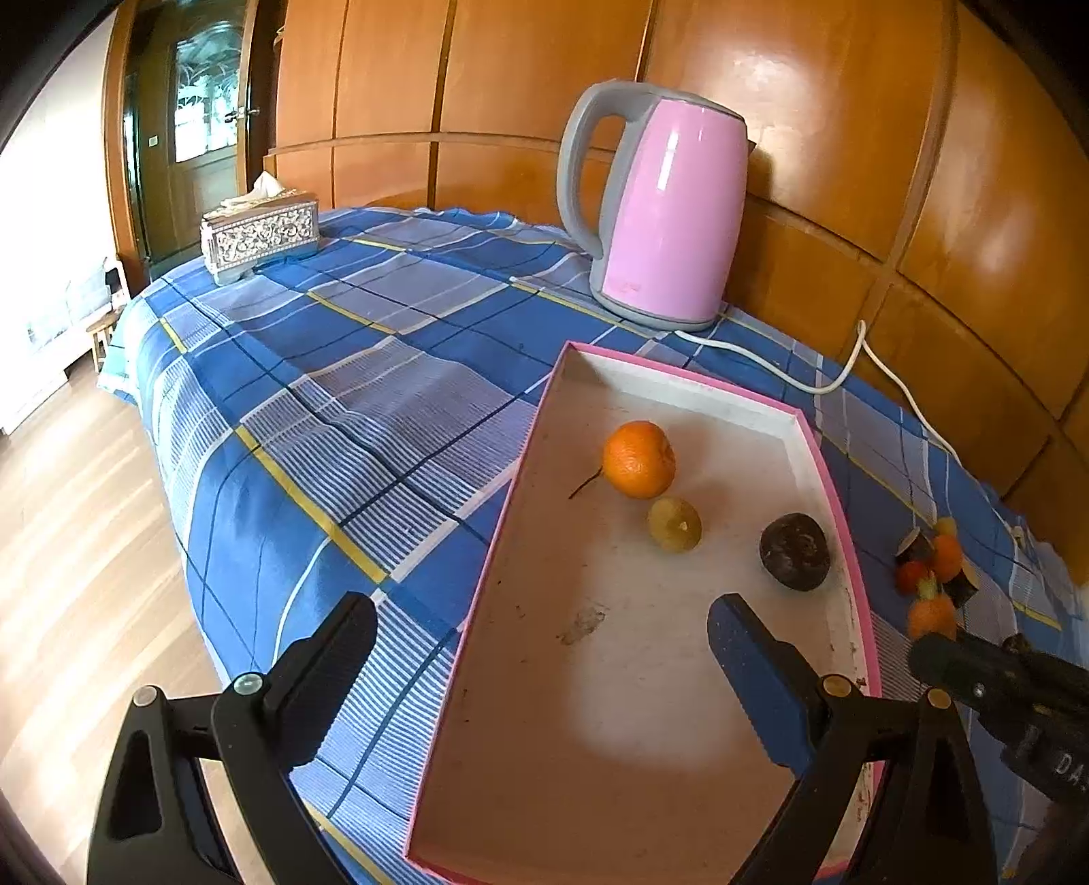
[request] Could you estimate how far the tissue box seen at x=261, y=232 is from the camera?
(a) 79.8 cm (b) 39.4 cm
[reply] b
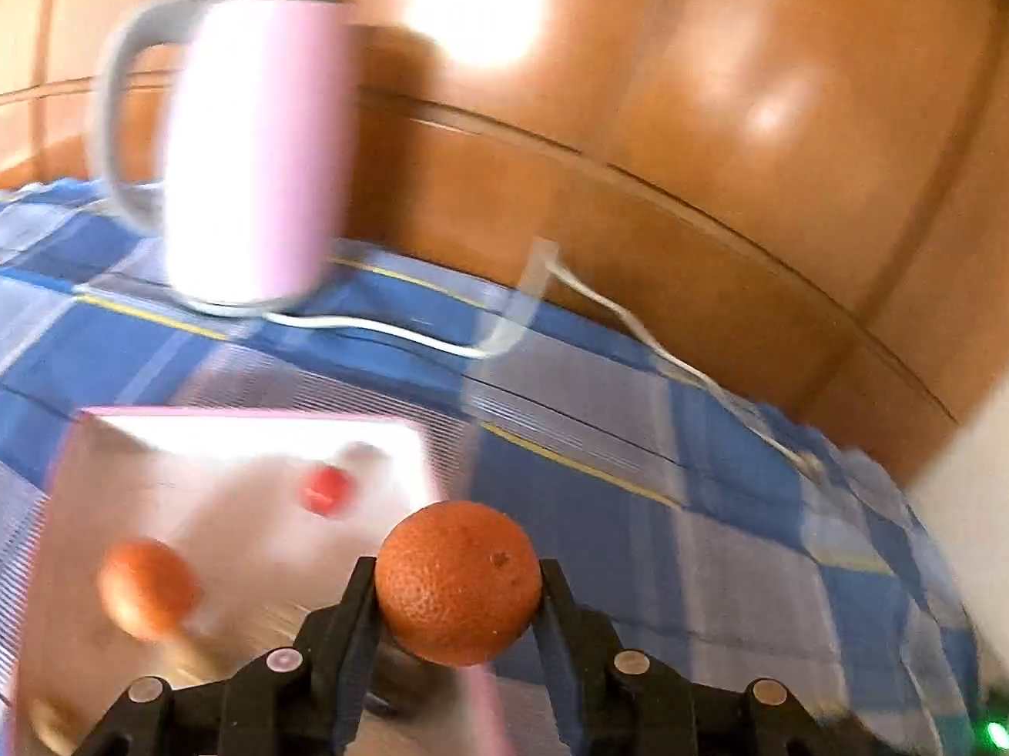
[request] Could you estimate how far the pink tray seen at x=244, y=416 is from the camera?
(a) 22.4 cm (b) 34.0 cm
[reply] a
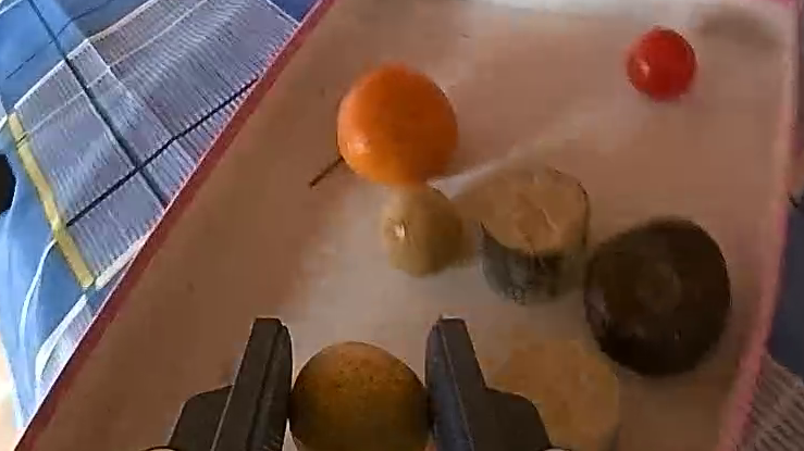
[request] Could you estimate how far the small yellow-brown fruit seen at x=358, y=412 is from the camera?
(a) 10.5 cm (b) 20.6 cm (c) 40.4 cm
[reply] a
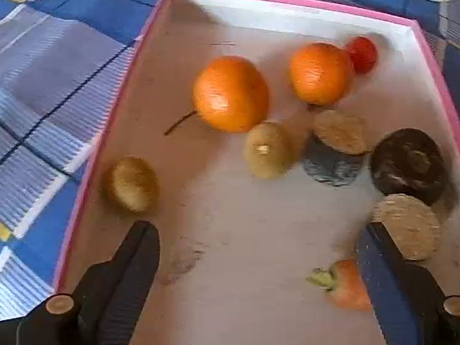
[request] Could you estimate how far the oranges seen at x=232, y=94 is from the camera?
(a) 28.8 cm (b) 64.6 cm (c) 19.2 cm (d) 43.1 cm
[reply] c
